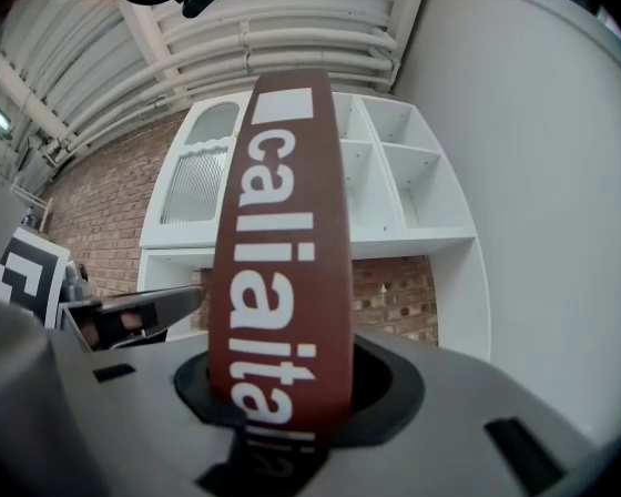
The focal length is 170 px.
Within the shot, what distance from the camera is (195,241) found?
1.102 feet

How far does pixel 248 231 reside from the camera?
6.4cm

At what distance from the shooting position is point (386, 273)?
0.679 meters

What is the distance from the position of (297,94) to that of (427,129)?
0.766m

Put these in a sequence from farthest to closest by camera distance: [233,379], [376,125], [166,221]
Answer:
[376,125]
[166,221]
[233,379]

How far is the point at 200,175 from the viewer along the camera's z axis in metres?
0.393

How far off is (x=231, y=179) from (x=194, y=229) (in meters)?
0.361

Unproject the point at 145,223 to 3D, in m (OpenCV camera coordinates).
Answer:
(-0.452, -0.066, 0.337)

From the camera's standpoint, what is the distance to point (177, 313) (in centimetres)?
13.4

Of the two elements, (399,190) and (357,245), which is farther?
(399,190)

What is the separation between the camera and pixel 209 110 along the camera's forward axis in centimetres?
47.3

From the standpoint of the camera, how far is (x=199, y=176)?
1.285 ft

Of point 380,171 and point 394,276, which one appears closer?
point 380,171

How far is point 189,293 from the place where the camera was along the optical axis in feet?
0.486

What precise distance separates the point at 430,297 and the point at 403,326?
0.191 m

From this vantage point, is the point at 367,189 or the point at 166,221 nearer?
the point at 166,221

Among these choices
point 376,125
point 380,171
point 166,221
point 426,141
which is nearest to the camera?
point 166,221

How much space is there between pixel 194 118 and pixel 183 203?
40.0cm

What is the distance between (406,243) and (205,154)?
0.640 meters

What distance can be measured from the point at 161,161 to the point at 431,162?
1.473 metres

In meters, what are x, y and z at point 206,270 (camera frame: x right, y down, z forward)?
(-0.436, 0.094, 0.629)

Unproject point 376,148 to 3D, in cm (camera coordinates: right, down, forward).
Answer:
(21.0, -31.1, 46.0)

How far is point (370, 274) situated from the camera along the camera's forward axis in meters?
0.673
